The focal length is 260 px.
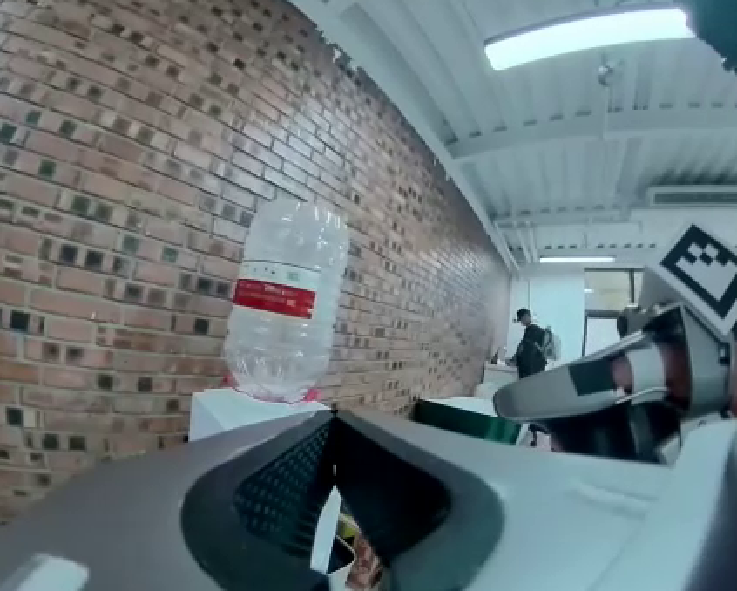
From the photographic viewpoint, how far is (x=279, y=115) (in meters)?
0.83

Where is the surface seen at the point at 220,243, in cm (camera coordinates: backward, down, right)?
(-70.4, -15.7, -44.0)

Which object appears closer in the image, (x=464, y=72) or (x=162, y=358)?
(x=162, y=358)

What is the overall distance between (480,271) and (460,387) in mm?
1289

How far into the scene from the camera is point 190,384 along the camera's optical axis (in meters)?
0.64

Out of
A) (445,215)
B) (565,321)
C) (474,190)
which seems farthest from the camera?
(565,321)

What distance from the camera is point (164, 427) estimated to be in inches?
22.57

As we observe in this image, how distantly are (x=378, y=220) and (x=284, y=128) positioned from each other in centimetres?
64.3

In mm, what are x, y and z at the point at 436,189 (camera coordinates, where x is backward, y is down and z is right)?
(-1904, -803, 524)

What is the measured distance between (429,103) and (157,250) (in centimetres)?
219.9

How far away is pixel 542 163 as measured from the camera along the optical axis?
2.29 metres

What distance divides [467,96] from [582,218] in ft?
7.30

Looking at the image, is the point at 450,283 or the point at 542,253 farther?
the point at 542,253

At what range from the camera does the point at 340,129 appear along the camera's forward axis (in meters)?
1.08

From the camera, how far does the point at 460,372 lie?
2.51 m

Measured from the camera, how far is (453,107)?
6.038 ft

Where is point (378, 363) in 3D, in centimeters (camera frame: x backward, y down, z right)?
(-138.5, 36.3, 5.8)

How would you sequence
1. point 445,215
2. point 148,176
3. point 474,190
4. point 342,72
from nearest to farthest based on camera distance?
point 148,176
point 342,72
point 445,215
point 474,190

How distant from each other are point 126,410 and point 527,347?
3656mm

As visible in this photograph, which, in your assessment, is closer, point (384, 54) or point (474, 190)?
point (384, 54)

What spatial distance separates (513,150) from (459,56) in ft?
3.12

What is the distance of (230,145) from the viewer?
2.294ft

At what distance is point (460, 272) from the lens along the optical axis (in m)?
2.34
